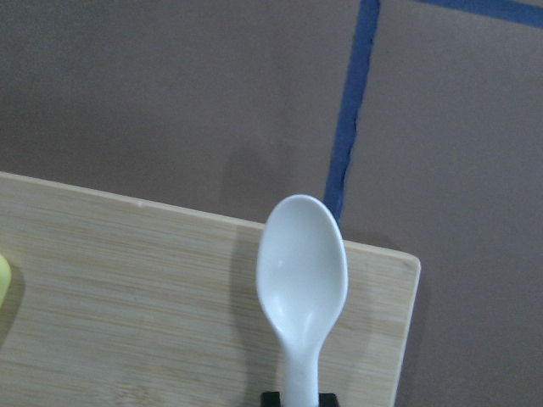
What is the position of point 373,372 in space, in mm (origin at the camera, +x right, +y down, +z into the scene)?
(41, 68, 160)

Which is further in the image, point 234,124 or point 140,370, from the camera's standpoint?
point 234,124

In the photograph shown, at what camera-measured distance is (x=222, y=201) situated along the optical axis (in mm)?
177

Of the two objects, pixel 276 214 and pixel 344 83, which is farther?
pixel 344 83

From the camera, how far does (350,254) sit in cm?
16.1

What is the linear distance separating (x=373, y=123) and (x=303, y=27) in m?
0.054

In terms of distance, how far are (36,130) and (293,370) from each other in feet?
0.491

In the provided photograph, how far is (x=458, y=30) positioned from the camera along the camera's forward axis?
18.3 centimetres

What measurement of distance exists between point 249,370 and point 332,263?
55 millimetres

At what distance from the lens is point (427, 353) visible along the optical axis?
0.178 meters

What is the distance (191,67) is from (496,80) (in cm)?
14.1

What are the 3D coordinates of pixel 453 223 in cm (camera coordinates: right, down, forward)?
(8.3, 0.8, 18.0)

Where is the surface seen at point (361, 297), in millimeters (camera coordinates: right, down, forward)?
(37, 37, 160)

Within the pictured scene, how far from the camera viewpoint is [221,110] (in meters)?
0.178

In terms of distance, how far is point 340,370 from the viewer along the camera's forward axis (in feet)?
0.523

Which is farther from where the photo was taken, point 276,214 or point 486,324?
point 486,324

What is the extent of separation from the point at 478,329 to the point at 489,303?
1.3 centimetres

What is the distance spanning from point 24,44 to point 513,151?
0.228 m

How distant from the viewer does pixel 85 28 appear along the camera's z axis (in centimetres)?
17.7

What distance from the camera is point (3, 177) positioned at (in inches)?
6.20

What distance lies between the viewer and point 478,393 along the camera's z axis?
179 mm
